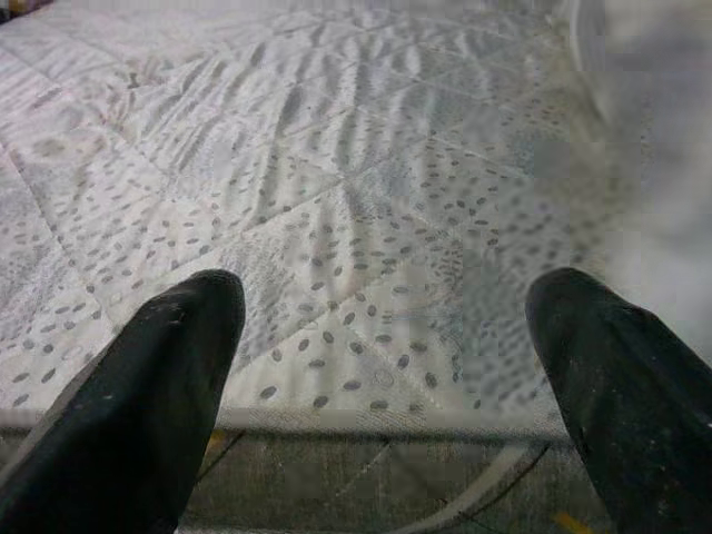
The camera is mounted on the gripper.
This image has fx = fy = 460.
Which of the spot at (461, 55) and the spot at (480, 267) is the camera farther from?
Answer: It would be the spot at (461, 55).
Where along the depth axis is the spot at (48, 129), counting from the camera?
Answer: 18.8 inches, roughly.
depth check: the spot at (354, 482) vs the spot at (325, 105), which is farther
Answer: I think the spot at (325, 105).
